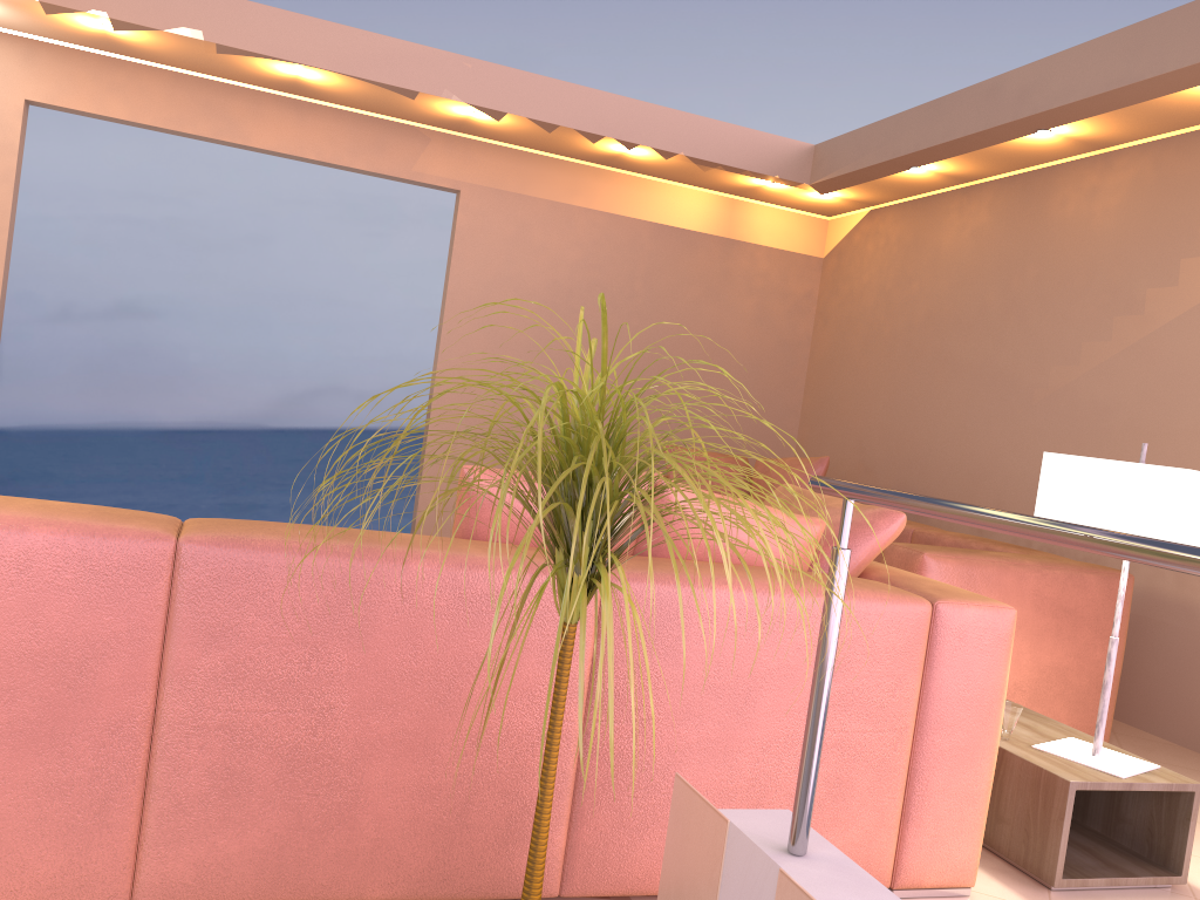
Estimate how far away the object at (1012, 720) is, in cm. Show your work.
Edge pixels: (1018, 704), (1002, 738)
Real size ~ 9.6 cm
Apparent size = sqrt((1018 - 1002)**2 + (738 - 704)**2) = 38 px
Focal length ~ 1040 px
Distance = focal length * real size / apparent size = 1040 * 9.6 / 38 = 262.7 cm
